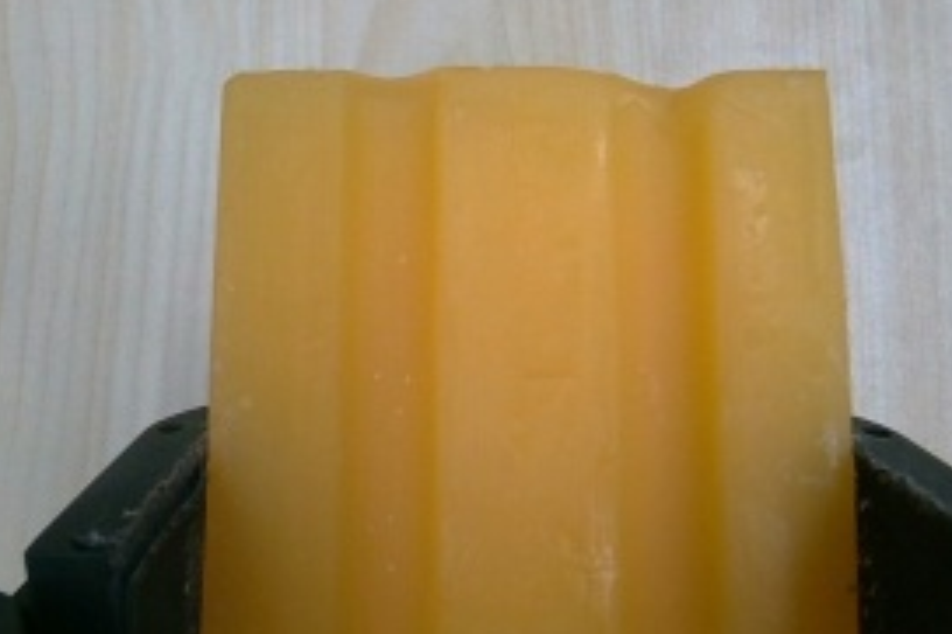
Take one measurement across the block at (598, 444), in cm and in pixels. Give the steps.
Physical size ≈ 6.4 cm
Opposite edges: (208, 444), (848, 444)
Size in the image = 848 − 208 = 640 px
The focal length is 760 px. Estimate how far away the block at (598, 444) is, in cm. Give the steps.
Depth = focal length × physical size / size in the image = 760 × 6.4 / 640 = 7.6 cm
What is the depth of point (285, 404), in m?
0.076
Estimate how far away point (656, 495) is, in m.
0.075
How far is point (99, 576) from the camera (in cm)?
6.4
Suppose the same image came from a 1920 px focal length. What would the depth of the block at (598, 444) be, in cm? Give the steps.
Depth = focal length × physical size / size in the image = 1920 × 6.4 / 640 = 19.2 cm
